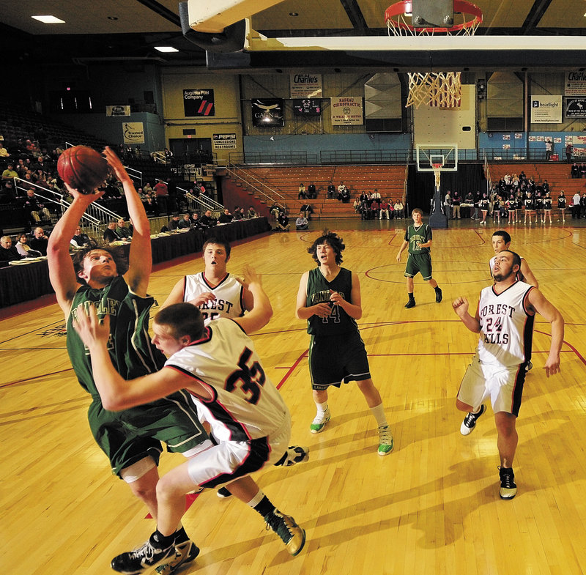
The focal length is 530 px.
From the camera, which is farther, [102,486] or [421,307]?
[421,307]

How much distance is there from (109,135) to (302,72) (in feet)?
97.0

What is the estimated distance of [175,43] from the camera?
2780 centimetres

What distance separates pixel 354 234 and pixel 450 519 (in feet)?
58.1

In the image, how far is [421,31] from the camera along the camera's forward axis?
5.50 meters

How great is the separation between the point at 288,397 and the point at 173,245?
1147 centimetres

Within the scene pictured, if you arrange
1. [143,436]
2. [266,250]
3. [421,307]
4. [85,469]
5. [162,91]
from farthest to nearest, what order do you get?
[162,91]
[266,250]
[421,307]
[85,469]
[143,436]

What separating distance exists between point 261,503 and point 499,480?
5.39ft

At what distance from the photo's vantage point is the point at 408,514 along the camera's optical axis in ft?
10.5

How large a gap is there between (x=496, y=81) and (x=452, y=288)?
26374 millimetres

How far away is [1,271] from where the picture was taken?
981 centimetres

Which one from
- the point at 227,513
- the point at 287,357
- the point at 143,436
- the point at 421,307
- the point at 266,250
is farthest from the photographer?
the point at 266,250

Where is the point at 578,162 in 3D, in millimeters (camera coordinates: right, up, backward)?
(16303, 7157, -30141)

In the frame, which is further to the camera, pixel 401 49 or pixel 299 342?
pixel 299 342

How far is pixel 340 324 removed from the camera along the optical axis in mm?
4008

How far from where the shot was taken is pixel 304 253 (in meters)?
16.1

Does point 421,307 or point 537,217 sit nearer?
point 421,307

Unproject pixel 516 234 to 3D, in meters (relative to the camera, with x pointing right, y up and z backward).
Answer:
(8.07, 1.93, -19.02)

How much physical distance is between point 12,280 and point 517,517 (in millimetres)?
9699

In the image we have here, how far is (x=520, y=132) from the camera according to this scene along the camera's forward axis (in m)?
31.8

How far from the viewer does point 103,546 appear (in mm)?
3049

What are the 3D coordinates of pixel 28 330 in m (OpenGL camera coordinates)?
(-4.18, -0.68, -8.36)

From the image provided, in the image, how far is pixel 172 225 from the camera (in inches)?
685
